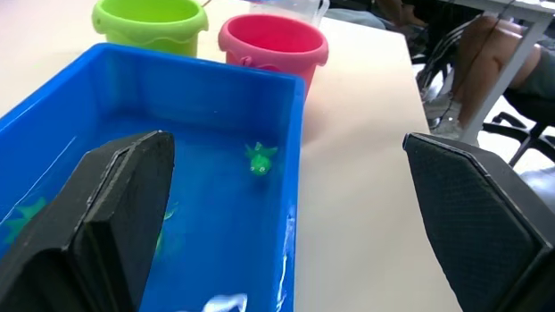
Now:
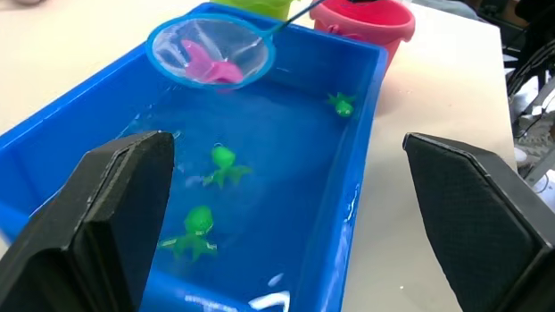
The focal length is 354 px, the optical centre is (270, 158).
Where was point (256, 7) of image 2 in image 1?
[159, 43]
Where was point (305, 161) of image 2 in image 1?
[233, 213]
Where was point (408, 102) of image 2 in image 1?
[332, 123]
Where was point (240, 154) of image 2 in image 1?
hidden
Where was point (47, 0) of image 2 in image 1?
out of view
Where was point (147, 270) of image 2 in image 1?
on the gripper
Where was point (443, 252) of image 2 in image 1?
on the gripper
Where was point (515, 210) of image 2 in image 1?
on the gripper
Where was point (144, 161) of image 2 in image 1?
on the gripper
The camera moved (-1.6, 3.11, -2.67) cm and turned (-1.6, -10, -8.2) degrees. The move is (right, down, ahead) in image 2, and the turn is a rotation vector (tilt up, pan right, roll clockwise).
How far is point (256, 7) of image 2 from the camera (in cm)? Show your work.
In image 1: (159, 43)
Lens distortion: small
Without the rotation = (159, 43) rotated by (1.6, 10, 8.2) degrees = (241, 26)
Shift in y = 26 - 7 = 19 px
Pixels from centre = 26 - 158 = -132 px
Depth = (focal length * move down - pixels from centre * move ahead) / shift = (354 * 3.11 - (-132) * (-2.67)) / 19 = (1100.94 - 352.44) / 19 = 748.5 / 19 = 39.4 cm
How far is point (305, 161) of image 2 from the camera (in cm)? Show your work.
In image 1: (233, 213)
Lens distortion: small
Without the rotation = (233, 213) rotated by (1.6, 10, 8.2) degrees = (288, 201)
Shift in y = 201 - 161 = 40 px
Pixels from centre = 201 - 158 = 43 px
Depth = (focal length * move down - pixels from centre * move ahead) / shift = (354 * 3.11 - 43 * (-2.67)) / 40 = (1100.94 - (-114.81)) / 40 = 1215.75 / 40 = 30.4 cm
